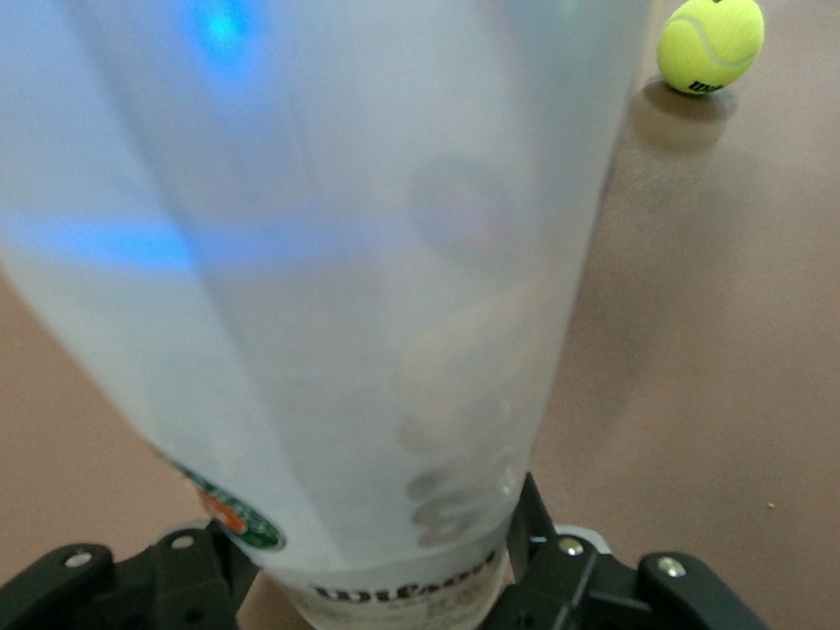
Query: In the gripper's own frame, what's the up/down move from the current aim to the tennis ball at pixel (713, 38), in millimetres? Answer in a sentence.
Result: Offset is 239 millimetres up.
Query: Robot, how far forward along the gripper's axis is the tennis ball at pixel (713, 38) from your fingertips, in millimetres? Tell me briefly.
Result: 204 millimetres.
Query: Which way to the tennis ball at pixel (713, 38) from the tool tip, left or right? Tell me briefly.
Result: Right for the tennis ball at pixel (713, 38).
